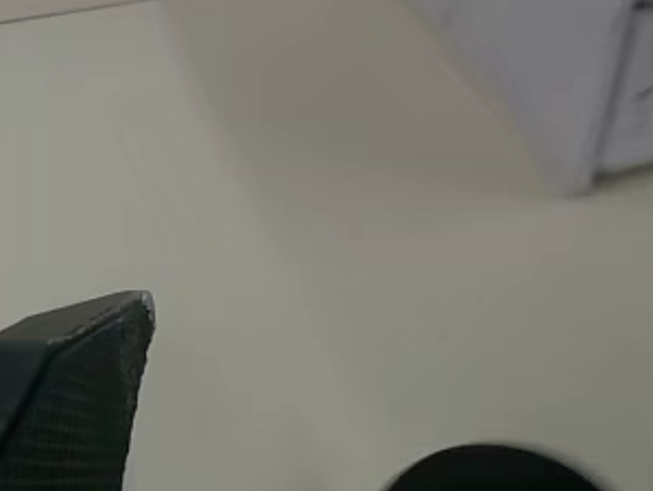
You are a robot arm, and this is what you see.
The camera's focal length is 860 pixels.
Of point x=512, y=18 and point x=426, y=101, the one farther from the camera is point x=426, y=101.
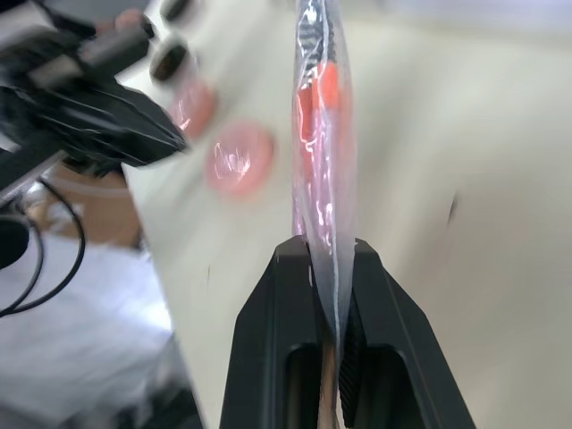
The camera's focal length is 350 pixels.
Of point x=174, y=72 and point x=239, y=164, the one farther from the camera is point x=174, y=72.
